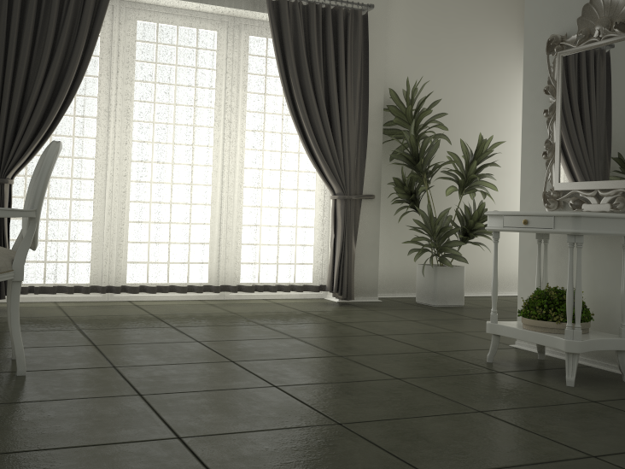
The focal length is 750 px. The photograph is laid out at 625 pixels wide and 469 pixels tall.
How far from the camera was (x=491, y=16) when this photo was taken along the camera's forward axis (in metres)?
7.80

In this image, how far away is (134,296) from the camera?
20.6 ft

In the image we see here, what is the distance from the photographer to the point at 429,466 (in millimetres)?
2301

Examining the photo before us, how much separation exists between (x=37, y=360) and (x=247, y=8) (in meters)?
3.70

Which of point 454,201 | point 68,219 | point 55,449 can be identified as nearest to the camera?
point 55,449

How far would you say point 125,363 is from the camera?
368 cm

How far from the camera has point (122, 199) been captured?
5890 millimetres

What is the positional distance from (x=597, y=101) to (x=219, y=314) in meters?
3.03

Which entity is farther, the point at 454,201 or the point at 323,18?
the point at 454,201

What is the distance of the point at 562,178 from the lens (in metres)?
4.21

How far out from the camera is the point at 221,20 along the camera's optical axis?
244 inches

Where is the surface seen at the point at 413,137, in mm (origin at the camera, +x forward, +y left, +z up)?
(6478, -872, 840)

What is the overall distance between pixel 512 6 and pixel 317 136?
9.93 ft

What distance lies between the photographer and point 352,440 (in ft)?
8.34

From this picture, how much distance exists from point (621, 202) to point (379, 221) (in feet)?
10.8

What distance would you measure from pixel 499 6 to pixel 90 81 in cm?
438

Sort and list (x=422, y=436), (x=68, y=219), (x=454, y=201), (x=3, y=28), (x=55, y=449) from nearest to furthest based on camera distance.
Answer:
(x=55, y=449)
(x=422, y=436)
(x=3, y=28)
(x=68, y=219)
(x=454, y=201)

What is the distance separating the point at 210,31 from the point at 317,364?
11.1 feet

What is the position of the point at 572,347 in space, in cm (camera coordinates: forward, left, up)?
(352, -119, -52)

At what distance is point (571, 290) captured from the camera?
3.54m

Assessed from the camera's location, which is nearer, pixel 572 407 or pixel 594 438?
pixel 594 438

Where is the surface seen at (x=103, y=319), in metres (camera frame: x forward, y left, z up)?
(5.17, 1.43, -0.58)

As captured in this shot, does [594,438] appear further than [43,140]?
No
